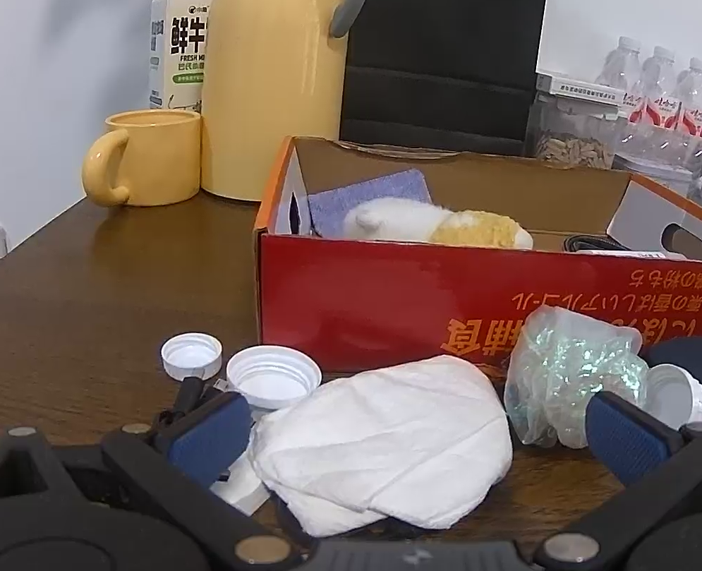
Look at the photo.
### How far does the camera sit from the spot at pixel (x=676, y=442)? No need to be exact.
~9 centimetres

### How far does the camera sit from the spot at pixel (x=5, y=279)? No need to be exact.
~31 centimetres

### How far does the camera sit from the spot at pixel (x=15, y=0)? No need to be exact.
~62 centimetres

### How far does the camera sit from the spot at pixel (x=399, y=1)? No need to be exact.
~54 centimetres

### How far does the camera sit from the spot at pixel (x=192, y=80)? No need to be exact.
~52 centimetres

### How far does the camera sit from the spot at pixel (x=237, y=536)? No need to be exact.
~7 centimetres

